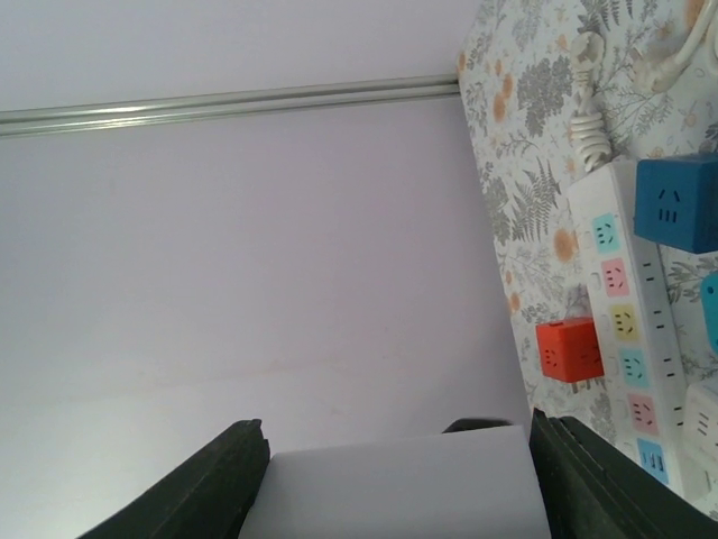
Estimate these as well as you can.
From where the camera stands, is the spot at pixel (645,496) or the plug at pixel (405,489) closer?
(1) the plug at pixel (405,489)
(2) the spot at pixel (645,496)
(2) the spot at pixel (645,496)

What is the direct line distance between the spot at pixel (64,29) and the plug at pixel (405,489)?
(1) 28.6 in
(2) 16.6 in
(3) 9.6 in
(1) 28.6 in

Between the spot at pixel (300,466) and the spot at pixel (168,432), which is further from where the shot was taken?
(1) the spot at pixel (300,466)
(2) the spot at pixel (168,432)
(2) the spot at pixel (168,432)

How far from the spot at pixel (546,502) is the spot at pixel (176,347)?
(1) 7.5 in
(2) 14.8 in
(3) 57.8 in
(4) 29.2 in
(4) 29.2 in

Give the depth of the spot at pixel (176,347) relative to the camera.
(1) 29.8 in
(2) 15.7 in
(1) 29.8 in

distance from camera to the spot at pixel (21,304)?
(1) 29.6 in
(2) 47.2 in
(1) 29.6 in

